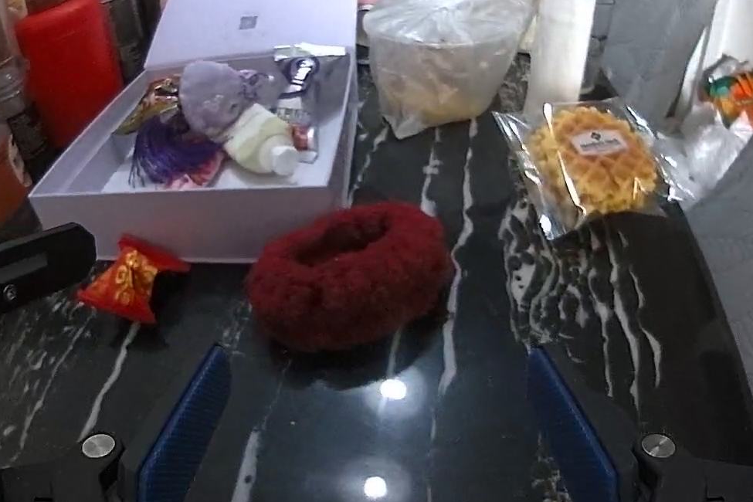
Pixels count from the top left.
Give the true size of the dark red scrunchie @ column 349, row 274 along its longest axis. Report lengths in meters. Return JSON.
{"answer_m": 0.105}
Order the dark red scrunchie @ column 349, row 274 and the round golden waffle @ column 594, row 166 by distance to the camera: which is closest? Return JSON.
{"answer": "dark red scrunchie"}
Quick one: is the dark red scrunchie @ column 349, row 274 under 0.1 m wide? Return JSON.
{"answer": true}
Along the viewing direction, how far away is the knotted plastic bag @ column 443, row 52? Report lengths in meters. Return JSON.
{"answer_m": 0.366}
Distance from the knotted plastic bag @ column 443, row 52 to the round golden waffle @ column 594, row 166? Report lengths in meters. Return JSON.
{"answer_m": 0.154}
